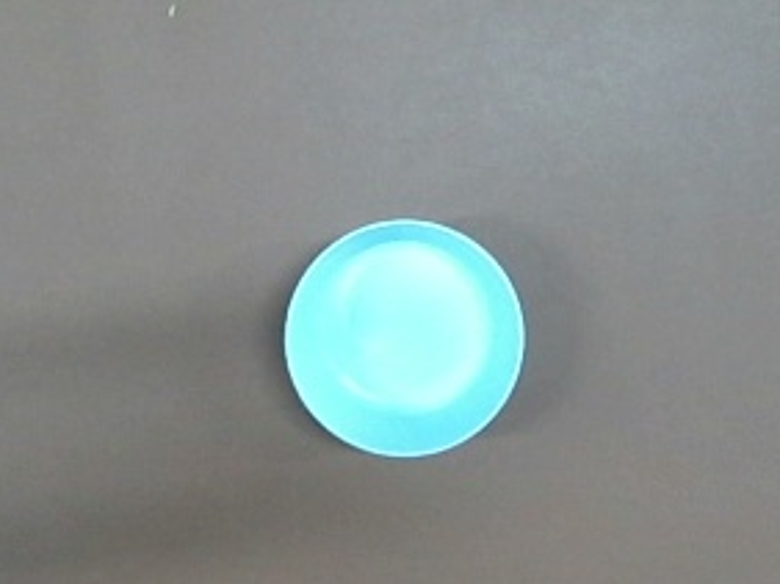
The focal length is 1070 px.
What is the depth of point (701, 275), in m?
0.570
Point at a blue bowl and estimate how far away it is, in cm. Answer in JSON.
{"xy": [405, 322], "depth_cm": 57.6}
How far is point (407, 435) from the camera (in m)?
0.577
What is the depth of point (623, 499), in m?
0.598
